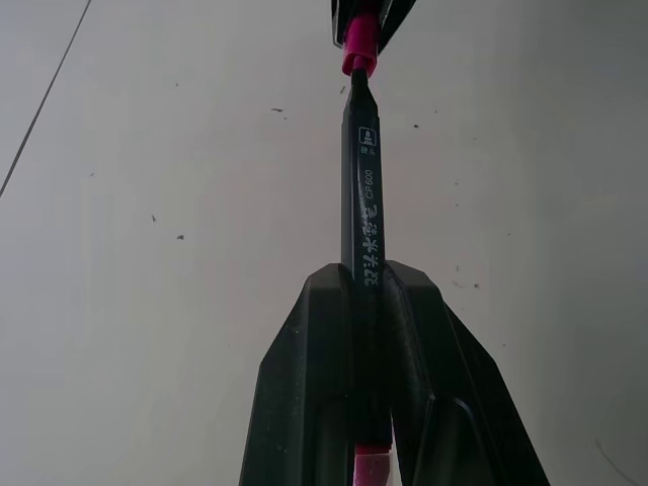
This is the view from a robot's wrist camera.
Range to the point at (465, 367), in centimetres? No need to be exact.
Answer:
Roughly 6 centimetres from the viewpoint.
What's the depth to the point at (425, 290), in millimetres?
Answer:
Maybe 76 millimetres.
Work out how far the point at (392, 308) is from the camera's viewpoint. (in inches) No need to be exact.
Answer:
3 inches.
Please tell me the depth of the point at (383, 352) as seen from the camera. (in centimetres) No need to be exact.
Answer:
I'd say 8 centimetres.
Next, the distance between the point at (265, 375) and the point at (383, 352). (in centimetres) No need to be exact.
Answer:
Estimated: 3 centimetres.
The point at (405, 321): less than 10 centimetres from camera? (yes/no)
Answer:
yes
